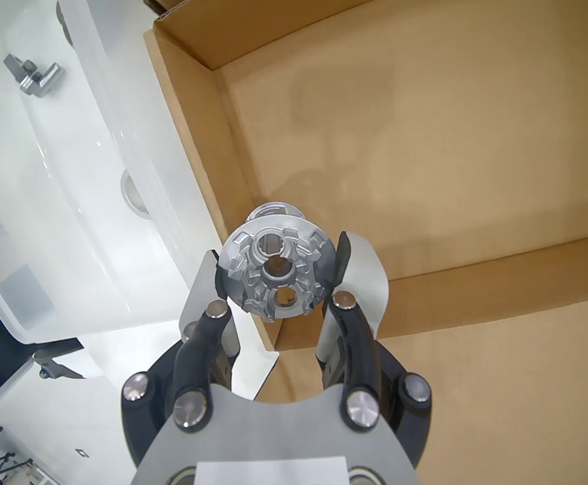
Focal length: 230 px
the surface at (417,384) depth value = 68 mm
the surface at (242,232) depth value = 105 mm
the surface at (362,327) depth value = 78 mm
the surface at (365,101) depth value = 156 mm
the surface at (351,312) depth value = 82 mm
the surface at (350,131) depth value = 164 mm
